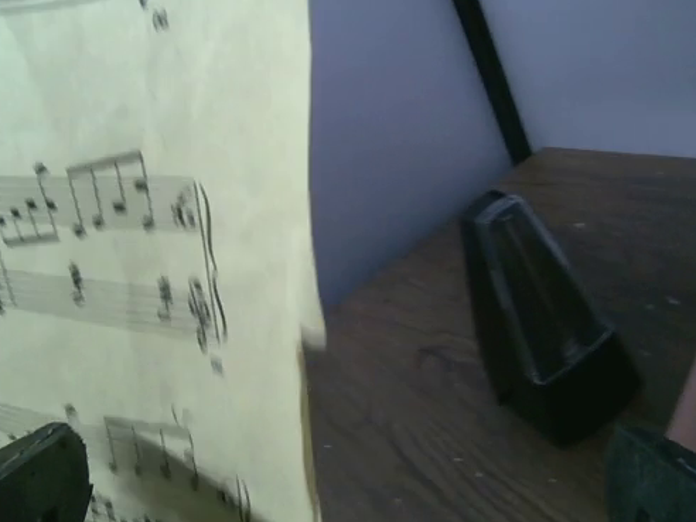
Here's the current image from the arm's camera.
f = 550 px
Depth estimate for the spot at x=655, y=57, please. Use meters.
0.660 m
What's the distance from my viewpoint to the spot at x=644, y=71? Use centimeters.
68.2 cm
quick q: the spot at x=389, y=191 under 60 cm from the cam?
no
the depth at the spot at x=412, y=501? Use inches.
18.5 in
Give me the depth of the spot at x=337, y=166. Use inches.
32.6 in
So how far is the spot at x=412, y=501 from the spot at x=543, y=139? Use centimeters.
65.1 cm
